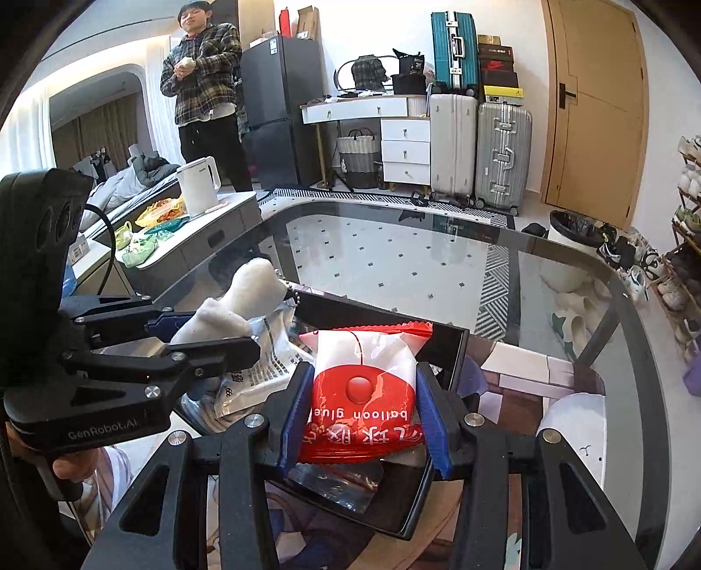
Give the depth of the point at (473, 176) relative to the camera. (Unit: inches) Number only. 59.7
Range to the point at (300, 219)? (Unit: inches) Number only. 20.1
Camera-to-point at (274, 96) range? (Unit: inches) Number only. 62.2
